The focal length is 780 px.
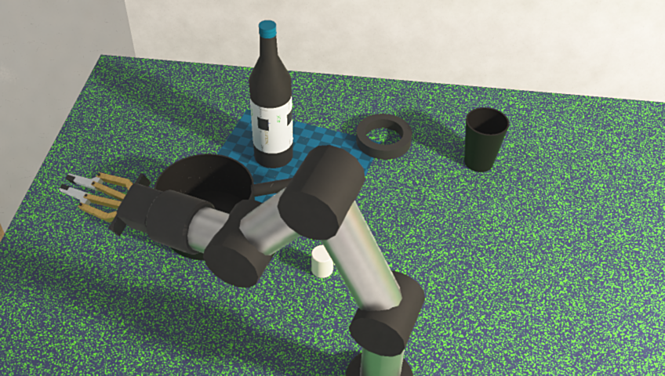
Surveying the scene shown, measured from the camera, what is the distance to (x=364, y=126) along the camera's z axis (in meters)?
1.546

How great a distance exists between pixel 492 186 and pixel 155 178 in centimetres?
63.9

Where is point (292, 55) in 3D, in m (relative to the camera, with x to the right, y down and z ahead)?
(-0.099, -0.334, 1.946)

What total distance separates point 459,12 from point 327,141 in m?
0.509

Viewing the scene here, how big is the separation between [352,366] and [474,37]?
986 mm

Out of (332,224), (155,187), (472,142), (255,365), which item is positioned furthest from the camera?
(472,142)

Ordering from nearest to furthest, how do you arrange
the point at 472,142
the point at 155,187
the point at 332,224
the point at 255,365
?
the point at 332,224
the point at 255,365
the point at 155,187
the point at 472,142

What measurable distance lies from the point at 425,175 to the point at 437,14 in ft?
1.665

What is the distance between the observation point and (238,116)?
159.7 centimetres

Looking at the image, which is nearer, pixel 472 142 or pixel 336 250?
pixel 336 250

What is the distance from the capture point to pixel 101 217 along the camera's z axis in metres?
1.069

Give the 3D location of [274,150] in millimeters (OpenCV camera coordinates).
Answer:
(-110, -72, 1457)

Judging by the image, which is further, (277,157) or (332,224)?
(277,157)

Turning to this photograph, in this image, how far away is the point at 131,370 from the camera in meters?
1.181

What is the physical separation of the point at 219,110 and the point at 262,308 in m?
0.508

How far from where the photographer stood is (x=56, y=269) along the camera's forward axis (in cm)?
131.2

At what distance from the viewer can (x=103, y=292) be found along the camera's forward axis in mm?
1281

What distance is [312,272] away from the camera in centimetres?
131.6

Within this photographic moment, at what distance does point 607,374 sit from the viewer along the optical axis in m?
1.192

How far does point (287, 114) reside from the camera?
4.642ft

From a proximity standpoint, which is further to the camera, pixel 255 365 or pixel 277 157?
pixel 277 157

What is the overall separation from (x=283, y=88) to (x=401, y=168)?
0.293m

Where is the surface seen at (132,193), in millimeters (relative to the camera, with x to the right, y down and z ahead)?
(-271, 7, 1049)
